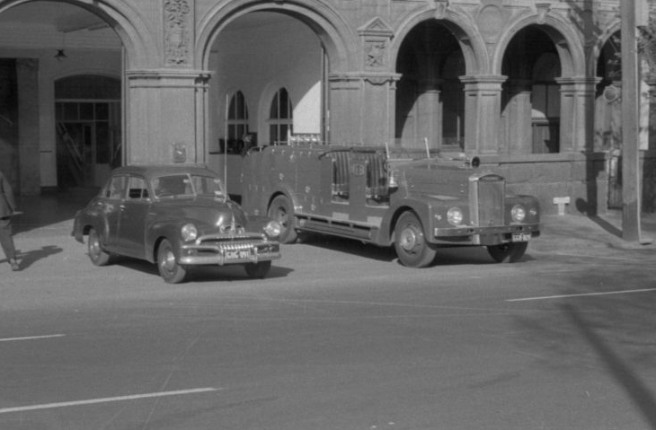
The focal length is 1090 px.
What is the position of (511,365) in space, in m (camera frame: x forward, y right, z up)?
(9.17, 1.53, -1.26)

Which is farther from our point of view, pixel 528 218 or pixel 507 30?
pixel 507 30

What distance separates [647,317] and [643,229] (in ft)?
38.5

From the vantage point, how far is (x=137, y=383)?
27.5ft

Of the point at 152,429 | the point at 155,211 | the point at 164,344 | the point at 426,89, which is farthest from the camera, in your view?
the point at 426,89

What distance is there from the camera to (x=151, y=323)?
11198 millimetres

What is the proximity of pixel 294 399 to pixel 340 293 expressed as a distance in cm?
568

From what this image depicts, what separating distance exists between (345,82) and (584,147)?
6.58m

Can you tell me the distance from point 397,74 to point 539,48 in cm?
719

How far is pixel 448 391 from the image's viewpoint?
824cm

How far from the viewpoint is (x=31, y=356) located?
9.35 meters

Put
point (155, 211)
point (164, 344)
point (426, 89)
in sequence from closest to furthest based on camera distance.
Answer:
point (164, 344) → point (155, 211) → point (426, 89)

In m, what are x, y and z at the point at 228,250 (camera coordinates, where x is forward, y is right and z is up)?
(14.25, -1.30, -0.47)

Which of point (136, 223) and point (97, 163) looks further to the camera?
point (97, 163)

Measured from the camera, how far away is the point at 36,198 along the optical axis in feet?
92.5

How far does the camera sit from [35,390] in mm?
8102

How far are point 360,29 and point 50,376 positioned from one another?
15.1 meters

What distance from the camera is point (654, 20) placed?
80.8ft

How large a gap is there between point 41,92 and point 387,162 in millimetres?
15670

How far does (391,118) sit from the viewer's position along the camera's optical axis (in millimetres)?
23204

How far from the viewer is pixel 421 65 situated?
27.8m

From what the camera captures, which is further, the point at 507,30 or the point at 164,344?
the point at 507,30

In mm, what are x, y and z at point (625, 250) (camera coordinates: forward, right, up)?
(19592, 5290, -640)
